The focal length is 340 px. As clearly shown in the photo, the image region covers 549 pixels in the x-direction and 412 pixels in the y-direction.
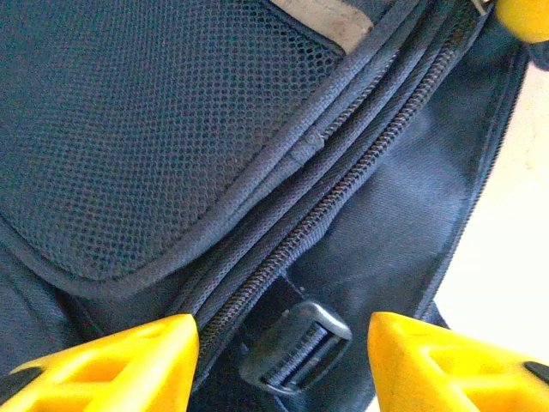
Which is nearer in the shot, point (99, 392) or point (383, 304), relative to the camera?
point (99, 392)

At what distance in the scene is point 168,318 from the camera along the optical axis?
0.283ft

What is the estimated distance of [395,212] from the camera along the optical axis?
0.12 meters

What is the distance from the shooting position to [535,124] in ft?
0.66

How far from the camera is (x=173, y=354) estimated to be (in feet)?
0.26

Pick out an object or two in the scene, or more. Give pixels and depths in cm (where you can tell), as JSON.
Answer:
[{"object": "closed zipper", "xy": [343, 184], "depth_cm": 9.7}, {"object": "black strap buckle", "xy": [297, 345]}]

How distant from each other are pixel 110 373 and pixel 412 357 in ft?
0.21

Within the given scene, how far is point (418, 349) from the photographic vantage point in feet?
0.23

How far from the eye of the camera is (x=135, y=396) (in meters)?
0.06

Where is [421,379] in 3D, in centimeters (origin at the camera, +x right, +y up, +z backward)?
(2.7, -3.2, -6.1)

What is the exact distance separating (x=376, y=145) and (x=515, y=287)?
0.15 meters

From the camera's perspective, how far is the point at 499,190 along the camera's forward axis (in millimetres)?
195

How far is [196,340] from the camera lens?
0.10 meters

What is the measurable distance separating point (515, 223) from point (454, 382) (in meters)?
0.17

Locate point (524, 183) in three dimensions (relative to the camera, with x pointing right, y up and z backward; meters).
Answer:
(0.145, 0.013, -0.194)

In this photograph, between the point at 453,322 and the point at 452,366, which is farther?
the point at 453,322

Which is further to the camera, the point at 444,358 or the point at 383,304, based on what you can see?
the point at 383,304

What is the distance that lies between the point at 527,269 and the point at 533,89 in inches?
4.34
